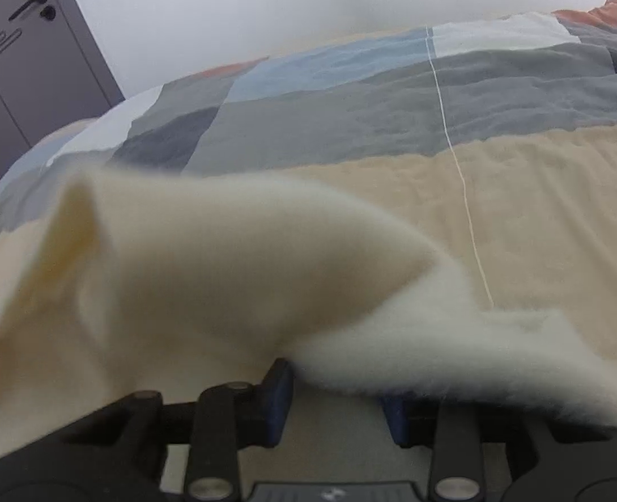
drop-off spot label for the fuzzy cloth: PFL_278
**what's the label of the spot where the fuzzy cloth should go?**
the fuzzy cloth should go to the spot labelled PFL_278.

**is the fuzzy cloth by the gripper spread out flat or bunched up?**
it's bunched up and folded over on itself.

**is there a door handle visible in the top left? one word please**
yes

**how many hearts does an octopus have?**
an octopus has three hearts.

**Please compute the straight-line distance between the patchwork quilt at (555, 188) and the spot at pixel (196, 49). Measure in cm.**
roughly 111.1 cm

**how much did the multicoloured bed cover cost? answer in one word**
unknown

